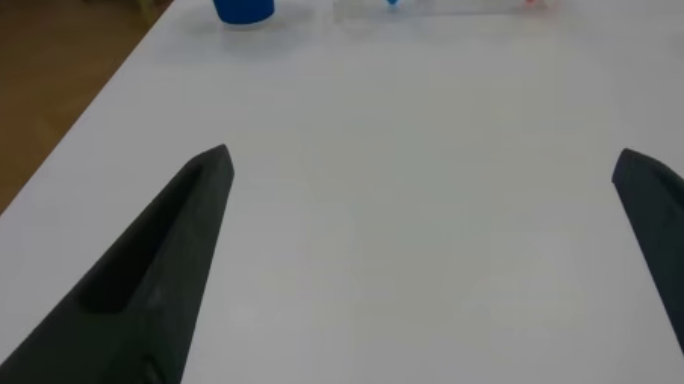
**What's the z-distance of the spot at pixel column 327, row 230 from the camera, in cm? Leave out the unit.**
30.4

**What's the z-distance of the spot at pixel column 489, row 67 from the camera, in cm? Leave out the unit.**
43.0

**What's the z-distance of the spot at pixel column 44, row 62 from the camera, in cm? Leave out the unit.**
210.1

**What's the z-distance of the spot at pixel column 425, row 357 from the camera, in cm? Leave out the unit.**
23.7

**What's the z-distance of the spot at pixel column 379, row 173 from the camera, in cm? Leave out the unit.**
33.8

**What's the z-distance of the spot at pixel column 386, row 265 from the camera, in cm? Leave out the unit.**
28.0

